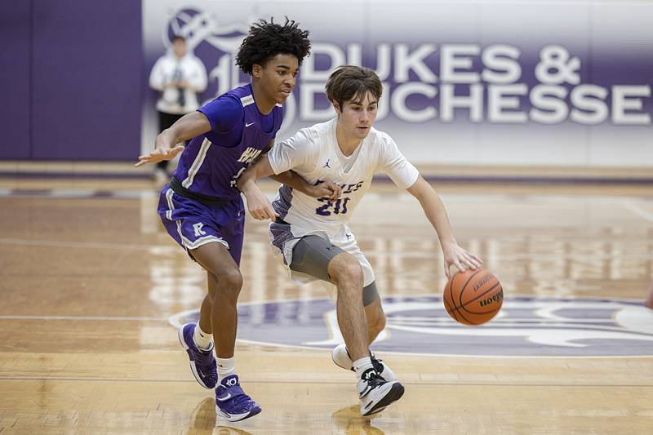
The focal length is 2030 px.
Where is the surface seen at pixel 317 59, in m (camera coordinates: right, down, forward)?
(-0.15, -2.61, 33.47)

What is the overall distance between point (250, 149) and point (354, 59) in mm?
23963

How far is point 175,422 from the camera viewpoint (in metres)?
9.01

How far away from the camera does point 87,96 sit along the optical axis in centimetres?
3356

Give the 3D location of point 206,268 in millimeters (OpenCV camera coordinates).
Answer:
(-562, 242, 9553)

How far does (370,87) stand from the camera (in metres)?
9.65

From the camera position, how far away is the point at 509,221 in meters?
24.8

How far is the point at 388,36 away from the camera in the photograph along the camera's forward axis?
3362 centimetres

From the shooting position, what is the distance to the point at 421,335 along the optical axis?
42.4ft

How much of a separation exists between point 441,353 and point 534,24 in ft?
73.0

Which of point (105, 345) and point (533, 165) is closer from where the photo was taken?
point (105, 345)

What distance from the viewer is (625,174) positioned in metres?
34.2

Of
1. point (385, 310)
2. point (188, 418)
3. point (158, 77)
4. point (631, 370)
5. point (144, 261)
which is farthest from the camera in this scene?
point (158, 77)

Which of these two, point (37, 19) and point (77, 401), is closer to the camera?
point (77, 401)

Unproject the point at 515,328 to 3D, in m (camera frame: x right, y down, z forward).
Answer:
(1.24, 0.73, 13.34)

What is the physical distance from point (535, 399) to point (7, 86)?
2445 centimetres

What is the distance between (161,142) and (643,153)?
2595 centimetres

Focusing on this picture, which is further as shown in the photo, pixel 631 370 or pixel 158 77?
pixel 158 77

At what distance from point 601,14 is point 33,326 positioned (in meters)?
22.0

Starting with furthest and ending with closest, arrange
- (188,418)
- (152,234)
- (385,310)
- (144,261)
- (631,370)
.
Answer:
(152,234) → (144,261) → (385,310) → (631,370) → (188,418)

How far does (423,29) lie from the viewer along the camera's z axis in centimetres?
3350

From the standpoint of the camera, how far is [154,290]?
15.6m

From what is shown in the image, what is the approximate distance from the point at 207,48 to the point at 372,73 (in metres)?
24.0
